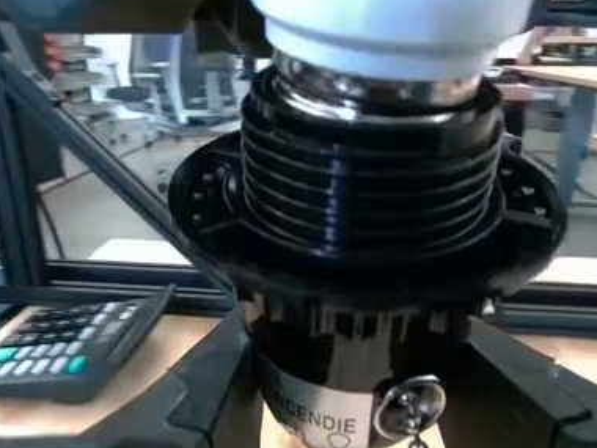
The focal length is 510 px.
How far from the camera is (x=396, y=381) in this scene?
0.253 feet

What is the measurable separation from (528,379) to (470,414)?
0.045 feet

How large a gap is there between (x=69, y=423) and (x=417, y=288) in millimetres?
329

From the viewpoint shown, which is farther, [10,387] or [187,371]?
[10,387]

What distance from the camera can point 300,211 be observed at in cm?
7.0

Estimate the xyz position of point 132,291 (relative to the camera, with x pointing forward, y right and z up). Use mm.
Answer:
(449, -149, -61)

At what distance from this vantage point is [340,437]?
0.082 m

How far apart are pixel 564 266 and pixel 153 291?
1.427 feet

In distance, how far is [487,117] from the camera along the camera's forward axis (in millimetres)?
68

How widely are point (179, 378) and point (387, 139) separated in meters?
0.043

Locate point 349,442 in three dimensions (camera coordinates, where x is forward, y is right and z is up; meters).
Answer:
(0.082, 0.008, -0.036)

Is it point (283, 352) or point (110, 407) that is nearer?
point (283, 352)

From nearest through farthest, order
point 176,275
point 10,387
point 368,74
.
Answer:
point 368,74, point 10,387, point 176,275

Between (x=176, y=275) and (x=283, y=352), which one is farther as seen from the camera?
(x=176, y=275)

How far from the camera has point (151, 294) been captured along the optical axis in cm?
44.7

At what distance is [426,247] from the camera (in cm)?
7.0

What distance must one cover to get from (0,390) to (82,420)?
0.211 ft

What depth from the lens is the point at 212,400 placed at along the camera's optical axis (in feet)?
0.211

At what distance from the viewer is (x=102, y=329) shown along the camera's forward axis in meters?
0.380

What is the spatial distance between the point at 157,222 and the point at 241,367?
1.234ft

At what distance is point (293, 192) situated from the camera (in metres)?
0.069

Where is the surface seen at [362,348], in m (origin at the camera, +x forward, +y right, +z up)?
(0.073, 0.009, -0.018)

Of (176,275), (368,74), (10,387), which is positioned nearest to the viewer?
(368,74)
